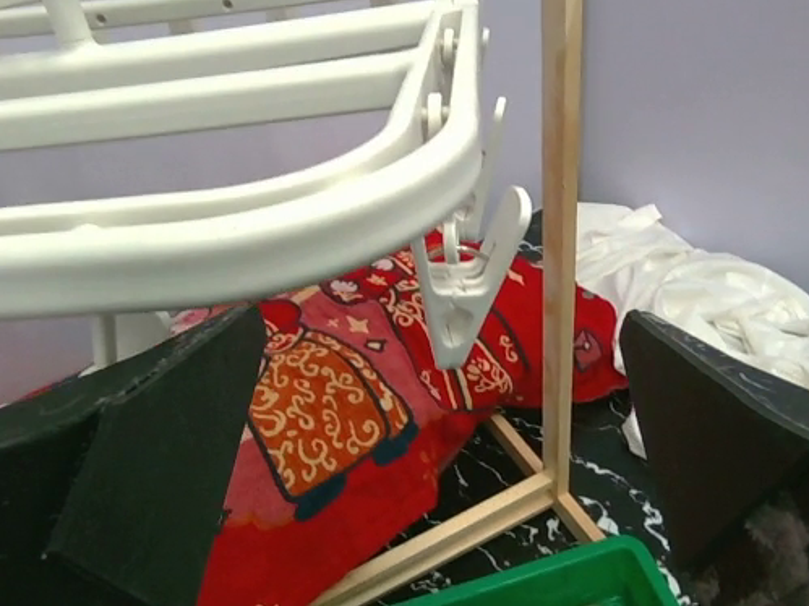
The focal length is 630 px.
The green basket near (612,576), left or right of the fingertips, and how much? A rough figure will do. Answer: Right 13 cm.
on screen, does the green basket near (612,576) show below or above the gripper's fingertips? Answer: Below.
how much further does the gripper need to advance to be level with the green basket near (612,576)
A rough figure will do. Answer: ~4 cm.
